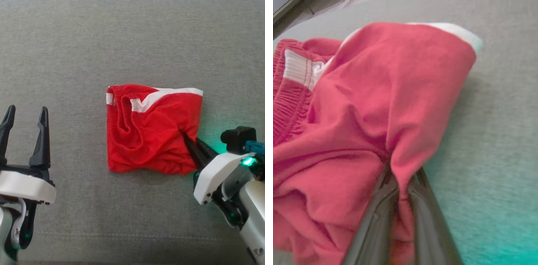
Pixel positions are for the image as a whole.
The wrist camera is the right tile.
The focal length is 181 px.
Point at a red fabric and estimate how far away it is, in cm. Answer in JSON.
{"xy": [342, 121], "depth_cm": 8.7}
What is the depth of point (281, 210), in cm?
9.6
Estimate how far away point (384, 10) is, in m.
0.237
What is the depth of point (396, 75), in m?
0.081
